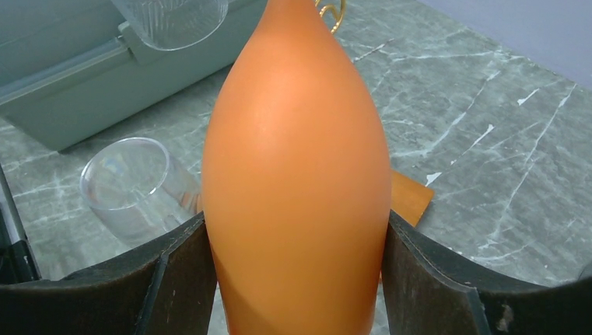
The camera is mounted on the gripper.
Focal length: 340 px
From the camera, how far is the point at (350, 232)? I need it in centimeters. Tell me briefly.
The point at (350, 232) sits 9.8 centimeters from the camera.
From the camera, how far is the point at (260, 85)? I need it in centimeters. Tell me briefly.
The point at (260, 85) sits 9.5 centimeters from the camera.
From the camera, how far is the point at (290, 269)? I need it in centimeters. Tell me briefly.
The point at (290, 269) sits 9.7 centimeters from the camera.
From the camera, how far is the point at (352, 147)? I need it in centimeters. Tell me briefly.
The point at (352, 147) sits 9.6 centimeters from the camera.
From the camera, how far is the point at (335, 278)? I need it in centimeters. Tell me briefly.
The point at (335, 278) sits 10.1 centimeters from the camera.
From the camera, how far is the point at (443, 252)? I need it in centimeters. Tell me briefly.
The point at (443, 252) sits 9.1 centimeters from the camera.
